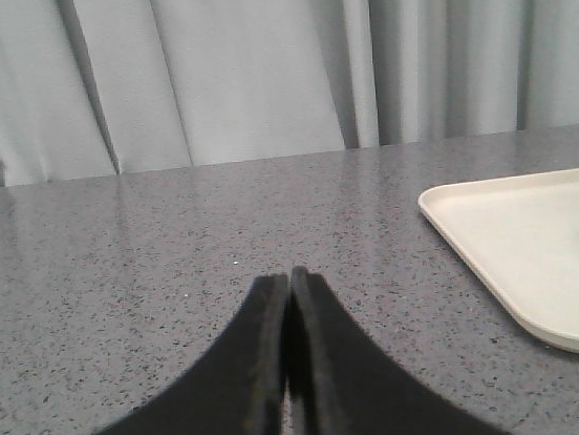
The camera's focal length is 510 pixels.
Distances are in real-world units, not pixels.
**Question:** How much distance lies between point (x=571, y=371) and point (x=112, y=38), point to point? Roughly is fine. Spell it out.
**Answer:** Fifty-two centimetres

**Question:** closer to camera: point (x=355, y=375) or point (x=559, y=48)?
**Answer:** Point (x=355, y=375)

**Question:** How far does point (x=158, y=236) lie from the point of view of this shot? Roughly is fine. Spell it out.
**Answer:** Forty-three centimetres

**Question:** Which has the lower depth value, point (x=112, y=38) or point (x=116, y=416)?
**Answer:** Point (x=116, y=416)

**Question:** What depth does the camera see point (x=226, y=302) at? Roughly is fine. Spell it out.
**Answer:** Thirty-three centimetres

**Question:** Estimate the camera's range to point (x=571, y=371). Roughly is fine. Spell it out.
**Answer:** Twenty-four centimetres

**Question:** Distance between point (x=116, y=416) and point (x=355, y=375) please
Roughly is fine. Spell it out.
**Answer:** Twenty centimetres

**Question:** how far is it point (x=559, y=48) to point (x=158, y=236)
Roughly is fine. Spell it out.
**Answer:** Fifty-three centimetres

